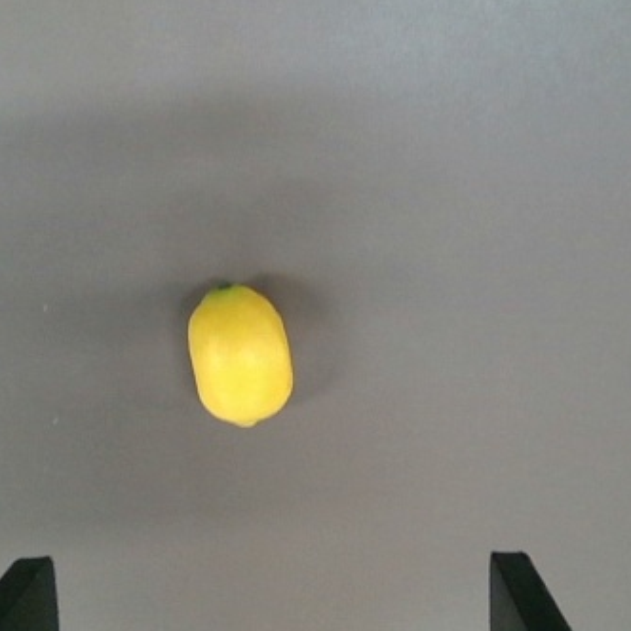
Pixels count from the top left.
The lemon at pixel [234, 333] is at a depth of 17.1 in.
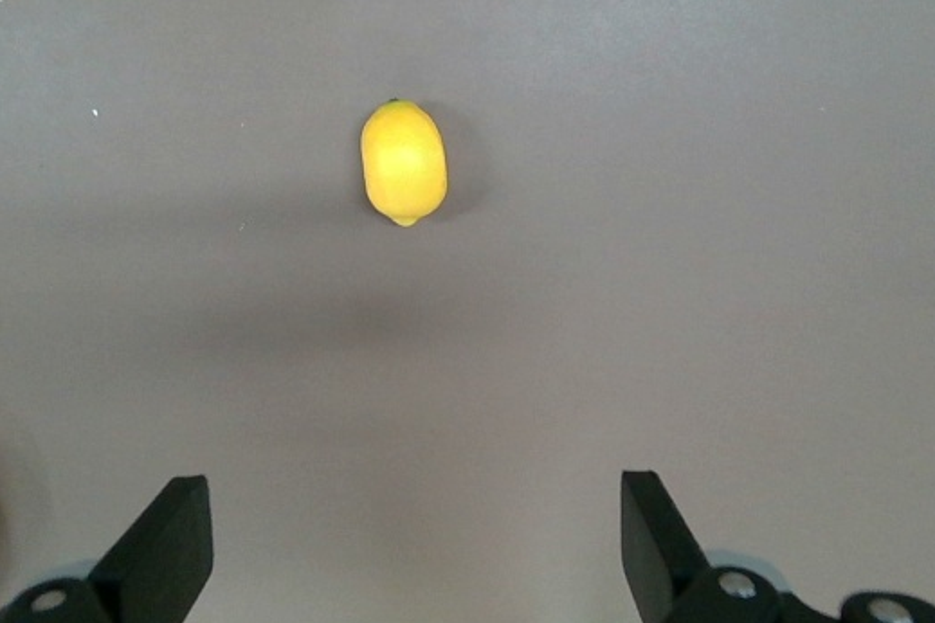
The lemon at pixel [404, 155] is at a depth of 19.3 in.
